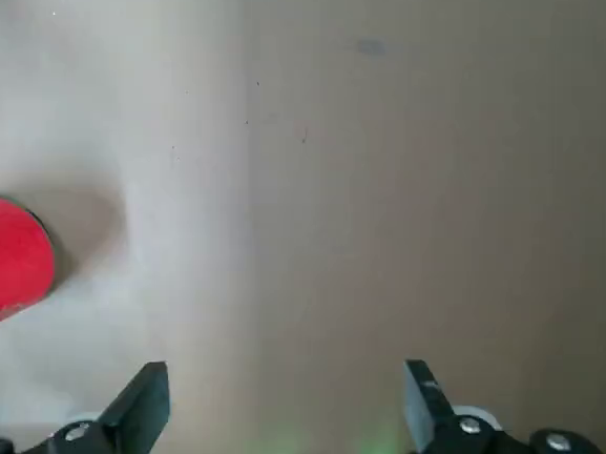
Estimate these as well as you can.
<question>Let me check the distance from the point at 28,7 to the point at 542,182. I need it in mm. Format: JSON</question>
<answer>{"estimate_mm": 772}</answer>
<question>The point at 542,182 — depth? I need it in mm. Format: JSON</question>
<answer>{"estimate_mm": 573}</answer>
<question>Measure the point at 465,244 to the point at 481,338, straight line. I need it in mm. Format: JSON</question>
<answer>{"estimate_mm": 157}</answer>
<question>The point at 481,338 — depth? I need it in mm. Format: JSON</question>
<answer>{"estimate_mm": 630}</answer>
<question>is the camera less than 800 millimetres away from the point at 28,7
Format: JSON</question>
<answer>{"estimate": true}</answer>
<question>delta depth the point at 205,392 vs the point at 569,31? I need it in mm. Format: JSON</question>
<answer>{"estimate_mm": 158}</answer>
